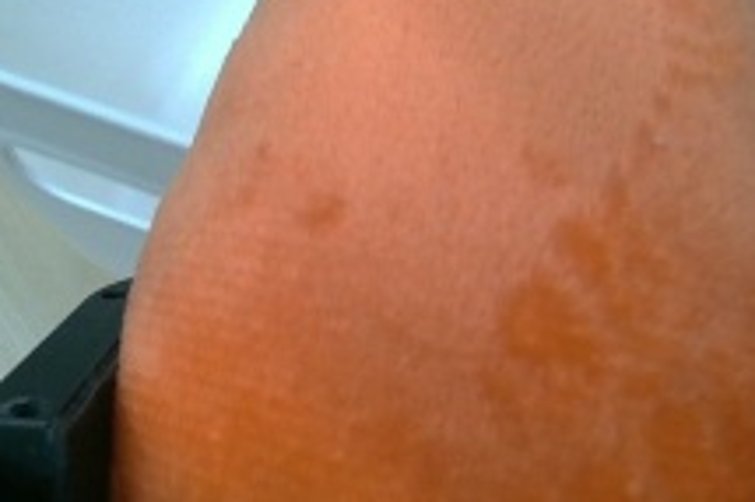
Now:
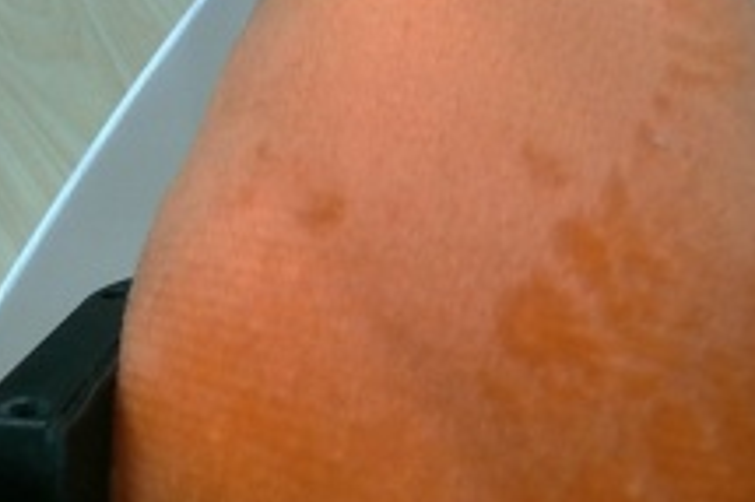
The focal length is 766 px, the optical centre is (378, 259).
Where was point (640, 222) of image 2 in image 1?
moved
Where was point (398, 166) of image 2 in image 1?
moved
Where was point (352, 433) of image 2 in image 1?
moved
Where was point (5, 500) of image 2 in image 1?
on the gripper
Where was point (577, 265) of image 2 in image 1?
moved
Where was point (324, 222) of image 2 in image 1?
moved
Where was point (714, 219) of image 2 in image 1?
moved
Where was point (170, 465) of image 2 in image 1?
moved
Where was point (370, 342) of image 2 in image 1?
moved
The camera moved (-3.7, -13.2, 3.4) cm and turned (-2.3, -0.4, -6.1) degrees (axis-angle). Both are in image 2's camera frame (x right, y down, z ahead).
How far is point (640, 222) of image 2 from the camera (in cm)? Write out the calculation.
In image 1: it moved, so can't triangulate
Depth by eye ≈ 5.9 cm
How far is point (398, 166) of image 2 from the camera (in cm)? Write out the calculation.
In image 1: it moved, so can't triangulate
Depth by eye ≈ 6.2 cm
